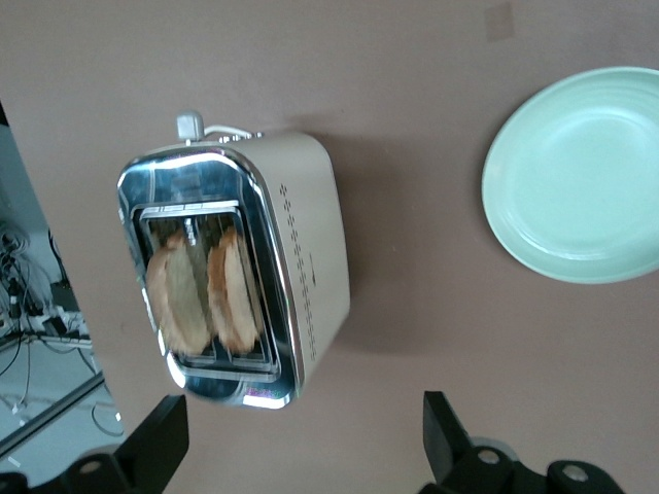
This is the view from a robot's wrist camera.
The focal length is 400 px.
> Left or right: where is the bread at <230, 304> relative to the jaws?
Left
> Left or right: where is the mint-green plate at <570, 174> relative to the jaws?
Right
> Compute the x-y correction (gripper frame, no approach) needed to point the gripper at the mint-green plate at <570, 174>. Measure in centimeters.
Right 24.4 centimeters and up 11.8 centimeters
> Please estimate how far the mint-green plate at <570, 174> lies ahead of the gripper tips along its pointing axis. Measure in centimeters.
23.7 centimeters
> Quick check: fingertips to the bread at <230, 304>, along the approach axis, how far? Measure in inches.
5.7 inches
